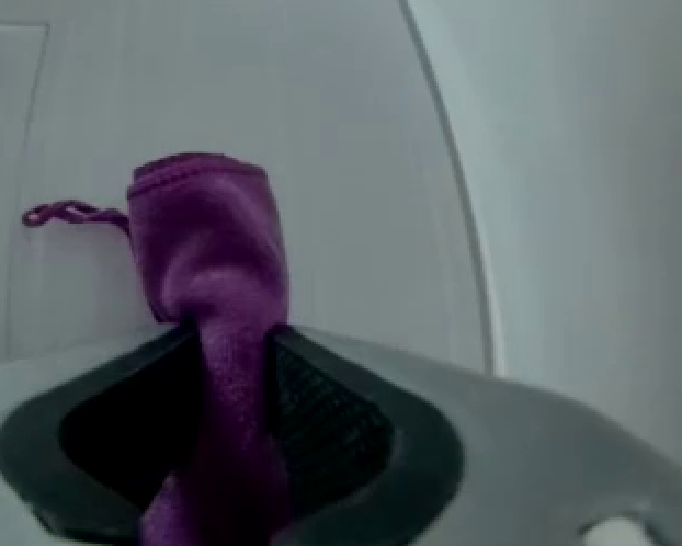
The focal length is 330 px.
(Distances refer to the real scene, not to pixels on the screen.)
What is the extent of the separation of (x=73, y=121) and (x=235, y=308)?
102 millimetres

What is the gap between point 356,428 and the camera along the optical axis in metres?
0.08

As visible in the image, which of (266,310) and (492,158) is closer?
(266,310)

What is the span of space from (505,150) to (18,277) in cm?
25.7

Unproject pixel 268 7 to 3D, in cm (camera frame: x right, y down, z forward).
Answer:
(-3.3, -15.0, 14.6)

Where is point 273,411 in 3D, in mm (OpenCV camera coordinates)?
(-20, 47, 112)

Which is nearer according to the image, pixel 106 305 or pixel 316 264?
pixel 106 305

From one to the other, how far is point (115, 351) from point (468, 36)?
0.26m

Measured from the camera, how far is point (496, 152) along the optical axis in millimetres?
201

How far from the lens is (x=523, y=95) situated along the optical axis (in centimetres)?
17.9

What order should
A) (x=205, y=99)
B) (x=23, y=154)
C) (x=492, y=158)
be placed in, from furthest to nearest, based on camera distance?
(x=492, y=158) > (x=205, y=99) > (x=23, y=154)

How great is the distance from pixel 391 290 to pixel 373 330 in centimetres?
2.1

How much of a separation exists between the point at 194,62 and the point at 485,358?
0.766ft

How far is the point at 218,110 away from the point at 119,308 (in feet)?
0.32

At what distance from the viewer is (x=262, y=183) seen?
109 millimetres

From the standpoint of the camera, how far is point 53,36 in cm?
8.5

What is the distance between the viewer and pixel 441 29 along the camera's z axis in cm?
20.2

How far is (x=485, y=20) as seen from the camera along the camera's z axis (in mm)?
179

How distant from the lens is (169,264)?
0.10 meters

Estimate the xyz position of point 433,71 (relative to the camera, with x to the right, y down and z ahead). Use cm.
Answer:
(7.4, -13.5, 21.1)

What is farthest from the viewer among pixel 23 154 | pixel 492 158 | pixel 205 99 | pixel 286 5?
pixel 492 158

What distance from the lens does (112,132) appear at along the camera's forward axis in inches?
4.11

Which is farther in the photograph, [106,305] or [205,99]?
[205,99]
